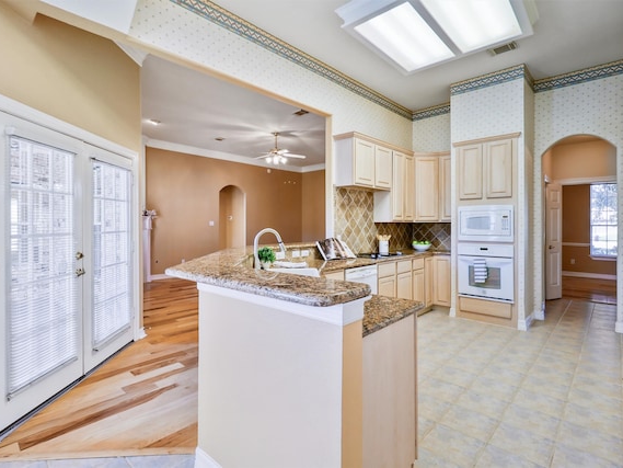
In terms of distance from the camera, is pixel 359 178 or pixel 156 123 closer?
pixel 359 178

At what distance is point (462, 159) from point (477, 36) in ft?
5.34

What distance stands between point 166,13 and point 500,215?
4.00 m

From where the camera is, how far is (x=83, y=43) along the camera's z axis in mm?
2692

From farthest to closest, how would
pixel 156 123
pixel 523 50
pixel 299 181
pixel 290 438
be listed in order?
1. pixel 299 181
2. pixel 156 123
3. pixel 523 50
4. pixel 290 438

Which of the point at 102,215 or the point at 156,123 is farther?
the point at 156,123

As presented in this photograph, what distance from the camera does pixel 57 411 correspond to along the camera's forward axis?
7.42 feet

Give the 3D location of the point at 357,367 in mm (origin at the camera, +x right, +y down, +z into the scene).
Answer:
(149, 434, 1082)

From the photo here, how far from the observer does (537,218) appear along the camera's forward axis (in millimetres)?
4449

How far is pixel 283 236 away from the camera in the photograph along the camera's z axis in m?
9.84

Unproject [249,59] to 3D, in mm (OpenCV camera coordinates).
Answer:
(-589, -1641, 3134)

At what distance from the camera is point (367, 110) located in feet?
15.1

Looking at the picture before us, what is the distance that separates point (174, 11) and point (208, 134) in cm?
414

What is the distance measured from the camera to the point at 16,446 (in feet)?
6.27

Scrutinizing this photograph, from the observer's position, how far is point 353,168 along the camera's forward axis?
3950 millimetres

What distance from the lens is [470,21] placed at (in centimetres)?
286

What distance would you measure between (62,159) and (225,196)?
22.8ft

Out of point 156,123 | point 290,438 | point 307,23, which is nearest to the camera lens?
point 290,438

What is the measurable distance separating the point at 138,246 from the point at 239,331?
2680 mm

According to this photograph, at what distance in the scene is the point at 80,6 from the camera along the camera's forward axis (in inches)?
76.8

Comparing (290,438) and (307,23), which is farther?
(307,23)

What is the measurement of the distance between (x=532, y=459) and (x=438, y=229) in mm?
3818

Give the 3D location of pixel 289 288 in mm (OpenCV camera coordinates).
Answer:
(-70, 175, 1064)
